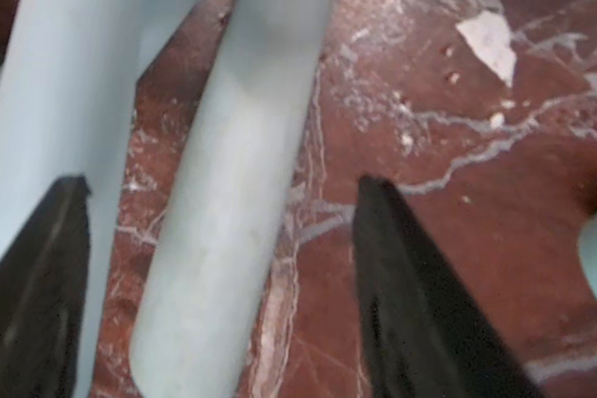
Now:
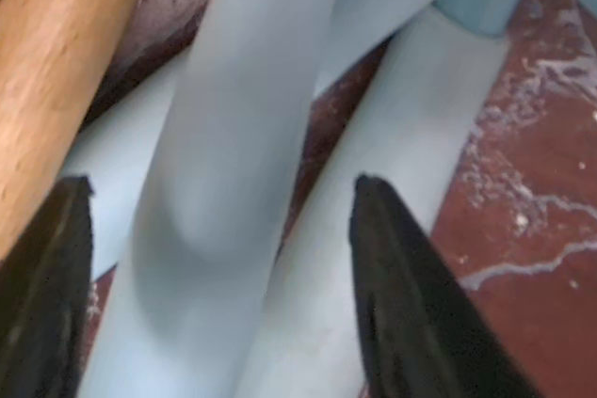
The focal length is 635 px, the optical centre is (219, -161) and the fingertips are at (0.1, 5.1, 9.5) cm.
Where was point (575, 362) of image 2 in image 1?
[479, 278]
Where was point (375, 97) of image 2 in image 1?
[235, 25]
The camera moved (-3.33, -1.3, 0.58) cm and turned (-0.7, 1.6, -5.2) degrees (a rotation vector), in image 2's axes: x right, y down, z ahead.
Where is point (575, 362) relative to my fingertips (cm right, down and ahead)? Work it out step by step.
Same point in image 1: (479, 278)
Lens distortion: small
Without the rotation = (479, 278) rotated by (0.7, -1.6, 5.2) degrees = (417, 283)
Parallax in x = 417 - 575 = -158 px
Pixels from centre = 417 - 219 = 198 px
Depth = (focal length * move right - pixels from centre * move ahead) / parallax = (635 * (-3.33) - 198 * 0.58) / (-158) = (-2114.55 - 114.84) / (-158) = -2229.39 / (-158) = 14.1 cm
Right of the camera ~ 8.0 cm
Down from the camera ~ 10.9 cm
From the fingertips = (right, down, depth) - fingertips = (8.0, 10.9, 14.1) - (0.1, 5.1, 9.5) = (7.9, 5.8, 4.6) cm
Between the fingers? no
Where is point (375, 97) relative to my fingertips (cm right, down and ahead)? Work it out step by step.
Same point in image 1: (235, 25)
Lens distortion: small
Without the rotation = (235, 25) rotated by (0.7, -1.6, 5.2) degrees = (201, 17)
Parallax in x = 201 - 375 = -174 px
Pixels from centre = 201 - 219 = -18 px
Depth = (focal length * move right - pixels from centre * move ahead) / parallax = (635 * (-3.33) - (-18) * 0.58) / (-174) = (-2114.55 - (-10.44)) / (-174) = -2104.11 / (-174) = 12.1 cm
Right of the camera ~ 3.0 cm
Down from the camera ~ 4.6 cm
From the fingertips = (right, down, depth) - fingertips = (3.0, 4.6, 12.1) - (0.1, 5.1, 9.5) = (2.9, -0.5, 2.6) cm
Between the fingers? no
